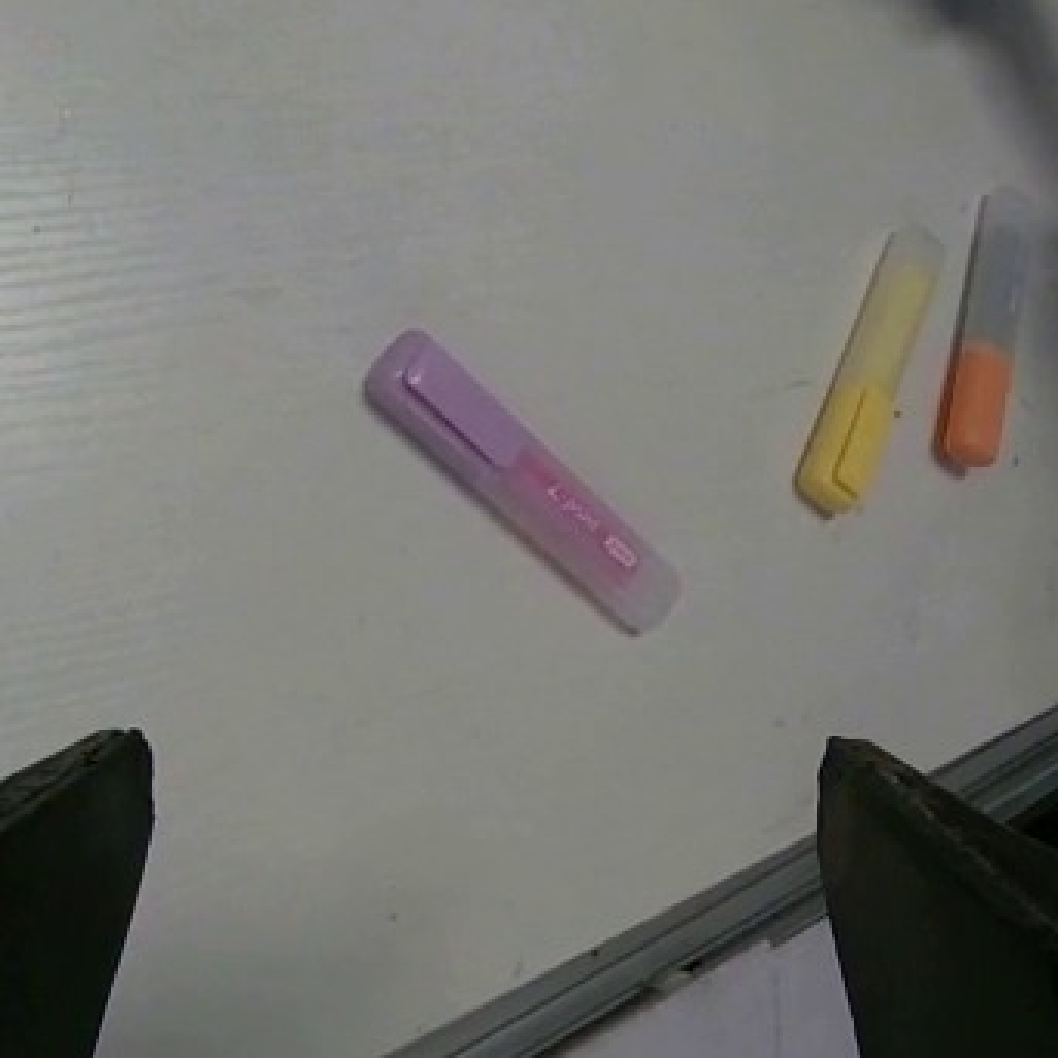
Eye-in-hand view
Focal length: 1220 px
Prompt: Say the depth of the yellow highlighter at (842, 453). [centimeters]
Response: 41.9 cm.

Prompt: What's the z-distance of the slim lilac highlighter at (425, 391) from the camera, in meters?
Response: 0.328 m.

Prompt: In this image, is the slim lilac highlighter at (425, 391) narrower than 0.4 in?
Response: No.

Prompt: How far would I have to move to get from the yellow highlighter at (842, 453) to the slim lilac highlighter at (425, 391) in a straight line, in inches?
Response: 6.5 in.

